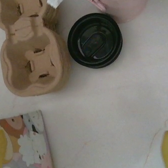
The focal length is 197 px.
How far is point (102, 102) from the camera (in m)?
0.346
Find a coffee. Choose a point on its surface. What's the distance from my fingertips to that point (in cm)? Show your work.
Where the fingertips would meet: at (84, 139), depth ≈ 9.4 cm
Coffee: at (95, 40), depth ≈ 33.4 cm
Forward = object depth - fingertip depth = 33.4 - 9.4 = 24.0 cm
Right of the fingertips ≈ 2.3 cm
Down from the fingertips ≈ -8.3 cm
Total distance = sqrt(forward^2 + right^2 + down^2) = sqrt(24.0^2 + 2.3^2 + (-8.3)^2) = 25.5 cm
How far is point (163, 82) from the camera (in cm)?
31.9
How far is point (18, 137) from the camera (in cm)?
28.7
